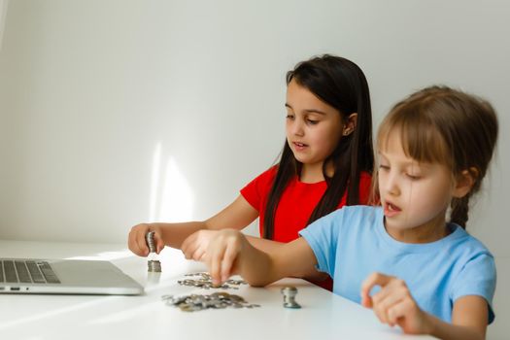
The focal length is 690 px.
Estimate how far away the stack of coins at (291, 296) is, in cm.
88.7
